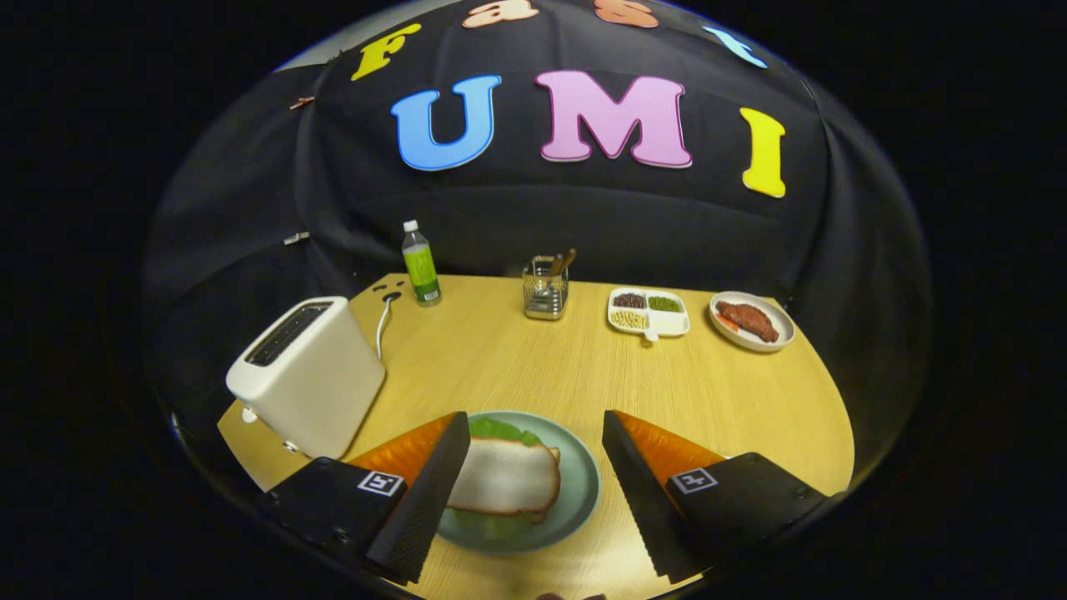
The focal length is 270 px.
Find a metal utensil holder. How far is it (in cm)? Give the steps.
Location: (546, 290)
Endpoints: (523, 287), (568, 287)
Size in pixels = 568 - 523 = 45 px
True size: about 8.5 cm
Depth = focal length * true size / size in pixels = 270 * 8.5 / 45 = 51.0 cm
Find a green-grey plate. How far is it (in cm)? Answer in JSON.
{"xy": [578, 487], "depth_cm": 21.2}
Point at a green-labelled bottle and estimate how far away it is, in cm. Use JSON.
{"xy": [421, 265], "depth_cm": 54.1}
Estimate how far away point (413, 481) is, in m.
0.07
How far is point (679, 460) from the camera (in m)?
0.08
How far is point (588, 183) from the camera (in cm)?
56.3
